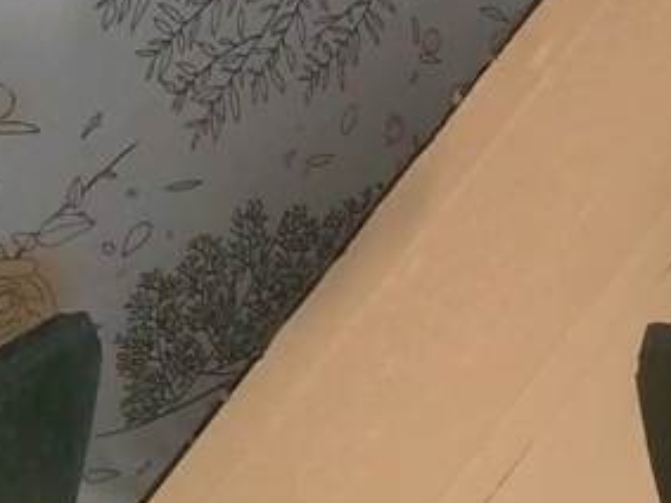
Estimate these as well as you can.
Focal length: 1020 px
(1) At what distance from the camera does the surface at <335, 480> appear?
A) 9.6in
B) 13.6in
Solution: A)
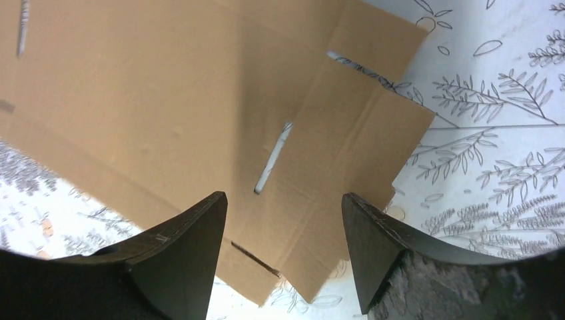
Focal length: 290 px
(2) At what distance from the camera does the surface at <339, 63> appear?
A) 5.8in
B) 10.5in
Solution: A)
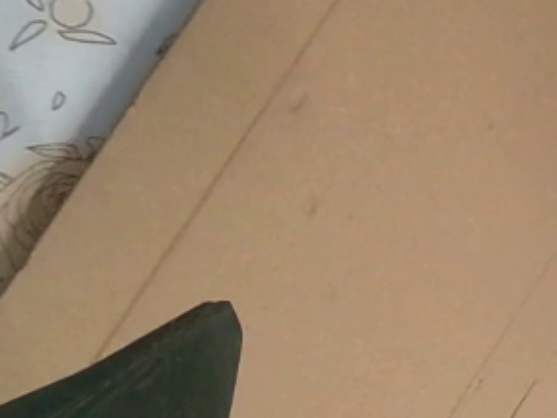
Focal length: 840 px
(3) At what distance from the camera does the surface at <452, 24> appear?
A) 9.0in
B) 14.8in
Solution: A)
